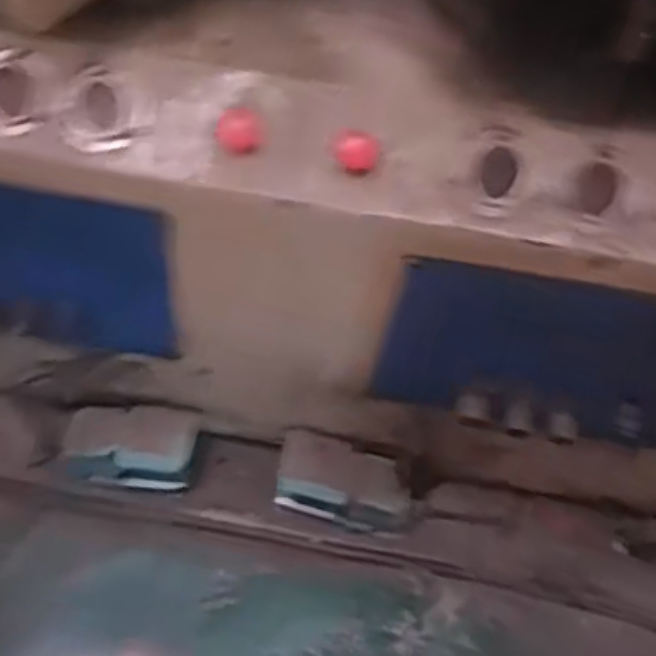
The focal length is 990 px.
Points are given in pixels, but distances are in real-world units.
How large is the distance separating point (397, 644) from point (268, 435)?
14.19 inches

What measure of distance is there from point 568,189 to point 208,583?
842 mm

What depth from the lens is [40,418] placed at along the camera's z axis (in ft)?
4.880

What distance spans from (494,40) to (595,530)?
2.712 ft

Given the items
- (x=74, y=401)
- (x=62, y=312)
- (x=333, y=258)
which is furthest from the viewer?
(x=74, y=401)

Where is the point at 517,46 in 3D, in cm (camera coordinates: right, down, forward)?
(20.3, -30.5, 107.6)

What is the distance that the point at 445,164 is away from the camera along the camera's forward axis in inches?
39.51

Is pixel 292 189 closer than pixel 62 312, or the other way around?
pixel 292 189

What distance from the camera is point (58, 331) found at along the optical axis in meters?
1.324

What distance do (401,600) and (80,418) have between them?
55.4cm

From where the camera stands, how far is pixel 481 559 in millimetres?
1575

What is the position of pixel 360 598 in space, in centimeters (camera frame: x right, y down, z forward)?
(4.7, 40.5, 151.2)

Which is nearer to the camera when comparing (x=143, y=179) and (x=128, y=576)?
(x=143, y=179)

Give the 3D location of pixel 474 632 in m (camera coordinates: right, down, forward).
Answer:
(0.213, 0.446, 1.493)

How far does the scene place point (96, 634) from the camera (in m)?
1.457

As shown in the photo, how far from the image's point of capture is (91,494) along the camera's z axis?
1.498 m

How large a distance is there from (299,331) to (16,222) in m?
0.365

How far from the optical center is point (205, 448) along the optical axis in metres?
1.512

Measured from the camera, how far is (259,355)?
1.257m

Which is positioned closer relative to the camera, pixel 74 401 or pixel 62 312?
pixel 62 312

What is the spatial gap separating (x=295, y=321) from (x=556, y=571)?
2.176ft

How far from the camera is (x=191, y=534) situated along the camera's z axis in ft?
4.979

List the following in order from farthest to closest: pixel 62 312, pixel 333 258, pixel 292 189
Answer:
pixel 62 312, pixel 333 258, pixel 292 189
